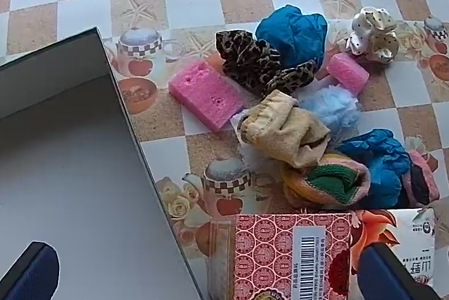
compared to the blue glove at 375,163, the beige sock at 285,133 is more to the left in this shot.
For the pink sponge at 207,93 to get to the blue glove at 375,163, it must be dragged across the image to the right.
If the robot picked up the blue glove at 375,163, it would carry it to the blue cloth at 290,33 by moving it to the left in the frame.
